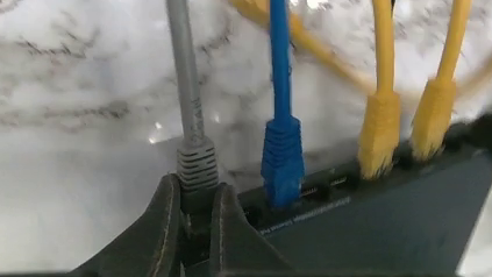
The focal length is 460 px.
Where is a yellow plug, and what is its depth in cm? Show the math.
Pixel: (430, 123)
Opposite edges: (415, 115), (449, 123)
Apparent size = √((449 − 415)² + (123 − 115)²) = 35 px
Actual size ≈ 1.3 cm
Distance = focal length × actual size / apparent size = 460 × 1.3 / 35 = 17.1 cm
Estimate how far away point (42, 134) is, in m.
0.17
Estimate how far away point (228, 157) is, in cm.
20.4
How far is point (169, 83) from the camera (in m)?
0.18
